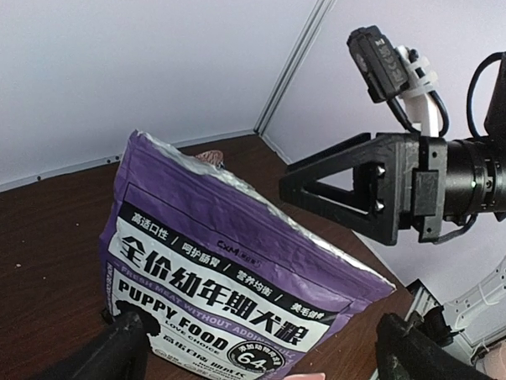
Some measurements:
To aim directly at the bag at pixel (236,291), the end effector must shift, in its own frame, down.
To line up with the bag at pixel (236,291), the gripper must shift left.
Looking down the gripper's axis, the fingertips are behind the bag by 4.6 inches.
